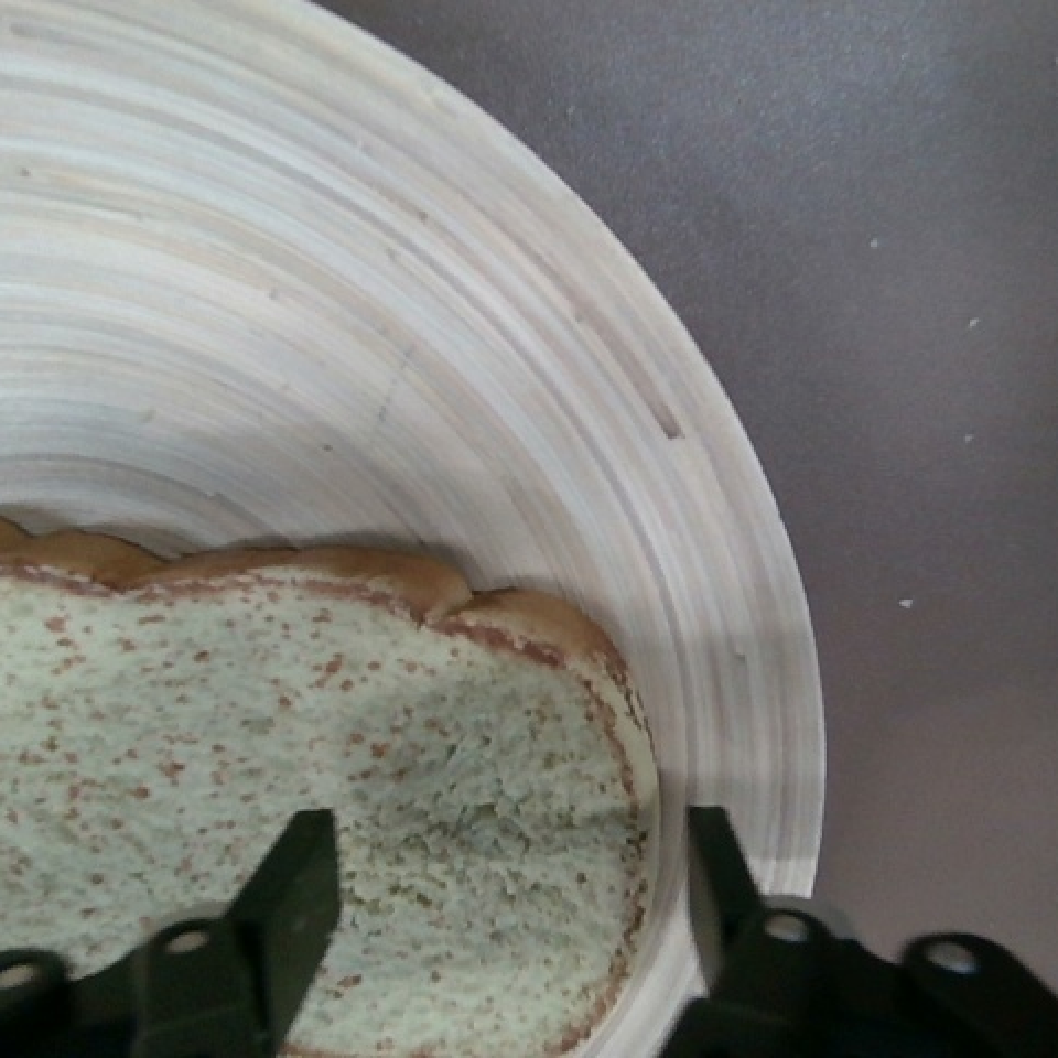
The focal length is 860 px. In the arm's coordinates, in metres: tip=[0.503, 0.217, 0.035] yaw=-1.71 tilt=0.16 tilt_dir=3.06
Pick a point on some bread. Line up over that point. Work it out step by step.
Bread: at (278, 752)
Going straight down, the gripper lands at: (511, 843)
Error right in the picture ≈ -0.044 m
Error up in the picture ≈ 0.018 m
Picture right, in the arm's axes = (cos(yaw), sin(yaw)) = (cos(-1.71), sin(-1.71)) = (-0.139, -0.990)
Picture up, in the arm's axes = (-sin(yaw), cos(yaw)) = (0.990, -0.139)
Move = error right × picture right + error up × picture up = -0.044 × (-0.139, -0.990) + 0.018 × (0.990, -0.139) = (0.024, 0.041) m
Goal = tip + move = (0.503, 0.217) + (0.024, 0.041) = (0.527, 0.258) m
Length of the move = √(0.024² + 0.041²) = 0.048 m
Already lined up (within 0.02 m)? 0.048 ≥ 0.02, so no
